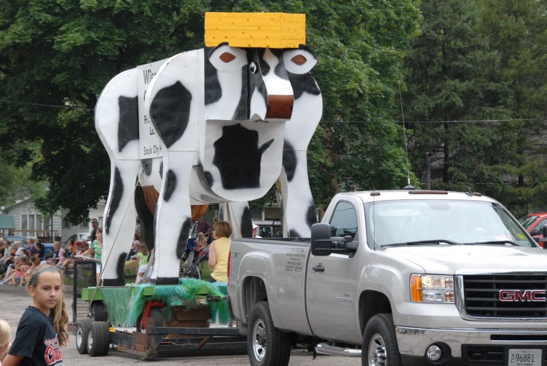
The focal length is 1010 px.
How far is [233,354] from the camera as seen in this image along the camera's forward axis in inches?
539

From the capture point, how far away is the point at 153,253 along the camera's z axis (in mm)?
13951

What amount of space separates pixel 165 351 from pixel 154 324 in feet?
1.75

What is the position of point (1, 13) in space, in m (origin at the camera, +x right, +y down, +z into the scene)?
(-7.08, -4.42, 26.26)

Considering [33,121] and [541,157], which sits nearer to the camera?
[33,121]

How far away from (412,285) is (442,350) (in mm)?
593

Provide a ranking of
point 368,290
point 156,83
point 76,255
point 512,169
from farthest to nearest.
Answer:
point 512,169 > point 76,255 > point 156,83 > point 368,290

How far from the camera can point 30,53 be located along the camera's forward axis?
27.6 m

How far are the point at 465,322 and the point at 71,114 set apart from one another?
79.1 ft

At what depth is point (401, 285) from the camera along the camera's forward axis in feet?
28.0

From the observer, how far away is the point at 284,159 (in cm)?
1407

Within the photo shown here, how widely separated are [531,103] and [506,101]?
1071mm

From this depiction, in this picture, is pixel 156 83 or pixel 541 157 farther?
pixel 541 157

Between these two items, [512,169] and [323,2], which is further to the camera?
[512,169]

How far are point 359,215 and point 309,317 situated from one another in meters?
1.20

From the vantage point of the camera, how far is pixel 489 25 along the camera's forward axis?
4423cm

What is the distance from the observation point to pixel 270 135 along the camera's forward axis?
13.8 metres

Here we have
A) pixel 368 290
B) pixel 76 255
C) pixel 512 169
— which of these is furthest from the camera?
pixel 512 169

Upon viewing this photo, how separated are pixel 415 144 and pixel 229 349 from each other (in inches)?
1185

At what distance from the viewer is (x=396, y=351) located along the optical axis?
28.1ft

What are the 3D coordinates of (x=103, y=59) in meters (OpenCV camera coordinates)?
(-4.48, -3.27, 26.65)

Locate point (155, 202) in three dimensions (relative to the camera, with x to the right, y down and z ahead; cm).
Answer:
(-186, 30, 1594)

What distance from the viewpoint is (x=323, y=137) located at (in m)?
30.5
